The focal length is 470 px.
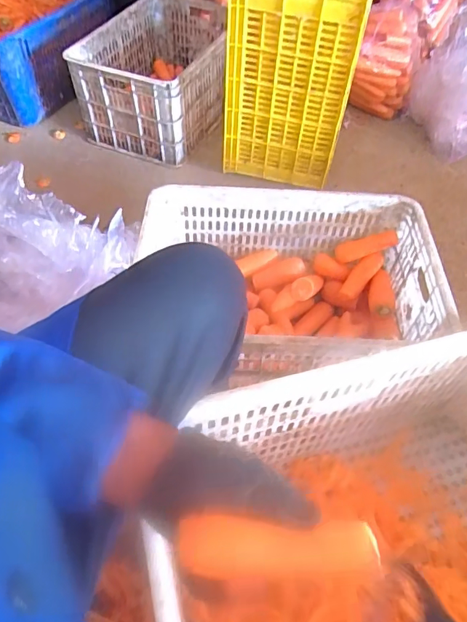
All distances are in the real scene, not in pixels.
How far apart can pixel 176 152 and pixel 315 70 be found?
1.486ft

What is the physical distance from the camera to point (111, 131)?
52.90 inches

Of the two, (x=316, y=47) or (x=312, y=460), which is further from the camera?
(x=316, y=47)

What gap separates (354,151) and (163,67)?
0.75 metres

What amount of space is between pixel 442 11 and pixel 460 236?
883mm

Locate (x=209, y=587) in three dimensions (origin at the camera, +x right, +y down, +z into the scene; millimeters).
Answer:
(-34, 385, 680)

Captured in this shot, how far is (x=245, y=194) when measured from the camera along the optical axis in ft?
2.95

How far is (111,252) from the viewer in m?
0.78

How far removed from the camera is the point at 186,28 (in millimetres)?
1486

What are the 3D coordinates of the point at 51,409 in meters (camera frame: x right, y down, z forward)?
(-0.132, 0.070, 0.342)

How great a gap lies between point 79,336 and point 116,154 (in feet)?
3.60

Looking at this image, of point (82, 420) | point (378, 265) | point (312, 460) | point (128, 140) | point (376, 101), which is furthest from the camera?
point (376, 101)

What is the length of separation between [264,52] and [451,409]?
0.86m

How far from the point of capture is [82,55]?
1278mm

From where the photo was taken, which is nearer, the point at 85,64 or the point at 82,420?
the point at 82,420

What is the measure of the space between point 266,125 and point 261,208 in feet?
1.28

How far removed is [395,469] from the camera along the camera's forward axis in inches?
34.64

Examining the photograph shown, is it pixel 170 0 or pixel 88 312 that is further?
pixel 170 0

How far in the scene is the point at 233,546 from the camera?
324 millimetres

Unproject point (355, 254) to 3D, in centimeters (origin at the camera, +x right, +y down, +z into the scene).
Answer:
(25.9, -12.1, 98.0)

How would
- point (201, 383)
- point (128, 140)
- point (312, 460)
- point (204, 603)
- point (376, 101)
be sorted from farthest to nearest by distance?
point (376, 101) > point (128, 140) > point (312, 460) > point (204, 603) > point (201, 383)

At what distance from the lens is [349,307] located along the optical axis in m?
1.00

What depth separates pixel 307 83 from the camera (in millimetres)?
1078
